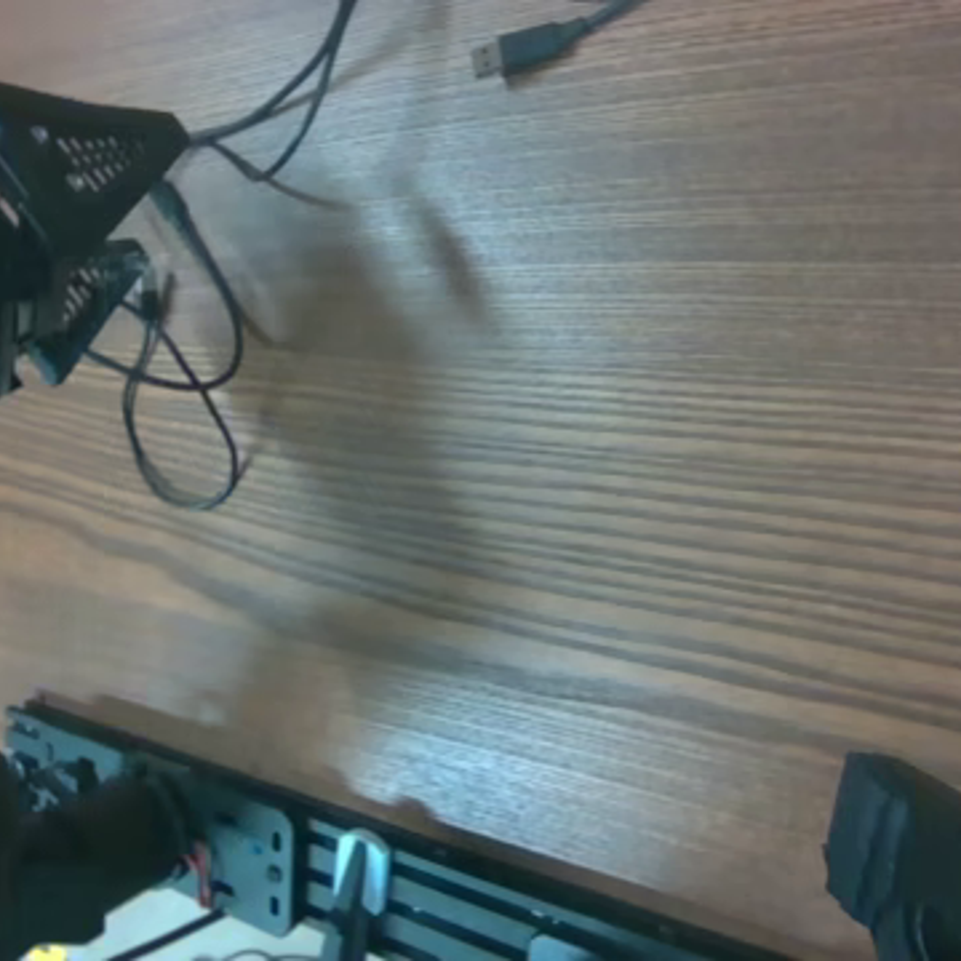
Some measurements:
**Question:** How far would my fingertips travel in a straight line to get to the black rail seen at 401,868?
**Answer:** 34.6cm

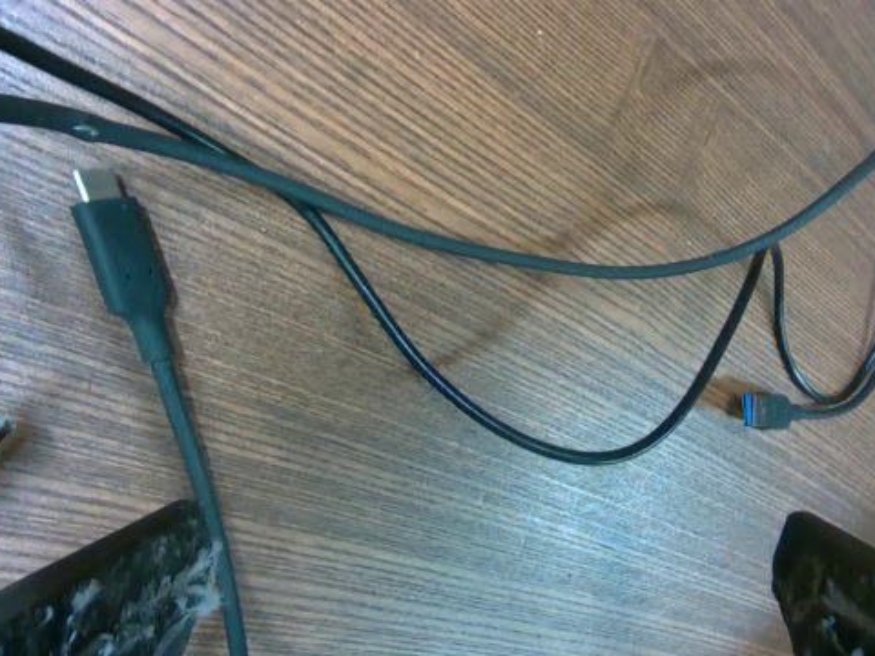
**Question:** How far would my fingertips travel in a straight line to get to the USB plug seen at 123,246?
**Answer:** 9.6cm

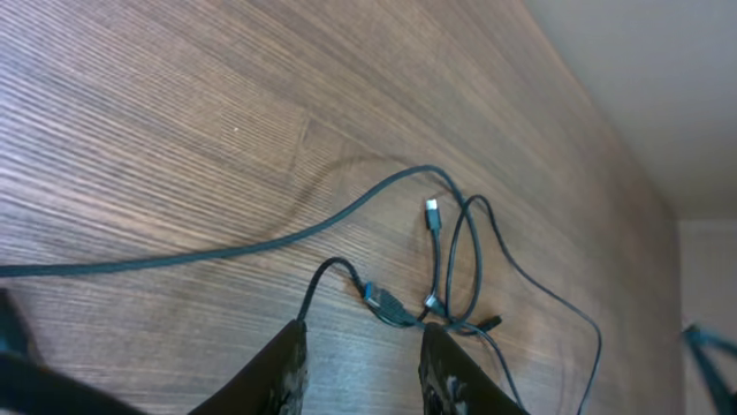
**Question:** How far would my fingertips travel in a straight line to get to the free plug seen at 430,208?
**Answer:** 20.4cm

